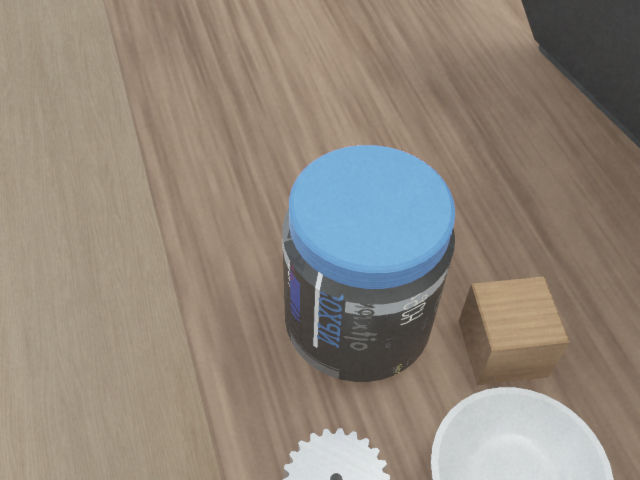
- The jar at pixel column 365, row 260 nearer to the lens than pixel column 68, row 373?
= Yes
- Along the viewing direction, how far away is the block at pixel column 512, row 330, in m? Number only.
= 0.334
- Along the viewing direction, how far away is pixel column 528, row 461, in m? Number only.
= 0.330
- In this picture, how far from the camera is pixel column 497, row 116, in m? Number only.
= 0.472
